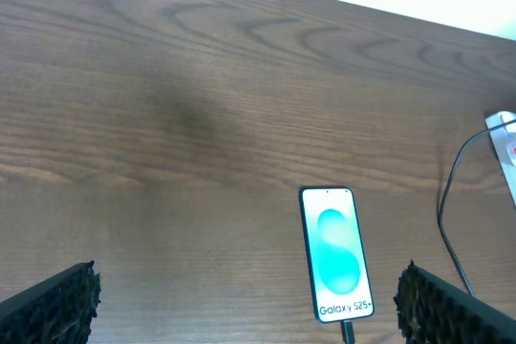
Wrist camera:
Input: What is the distance that the fingertips are from the phone seen at (330, 220)?
Output: 31.0 cm
